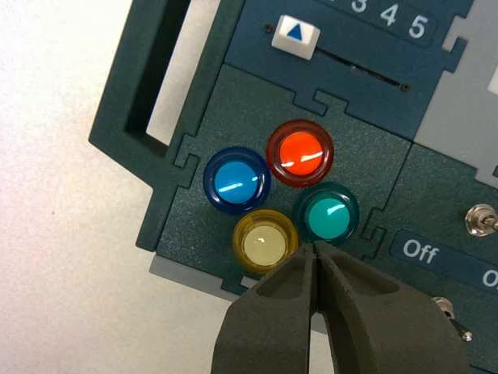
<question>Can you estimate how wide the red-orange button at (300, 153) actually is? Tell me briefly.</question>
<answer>Best guess: 2.0 centimetres.</answer>
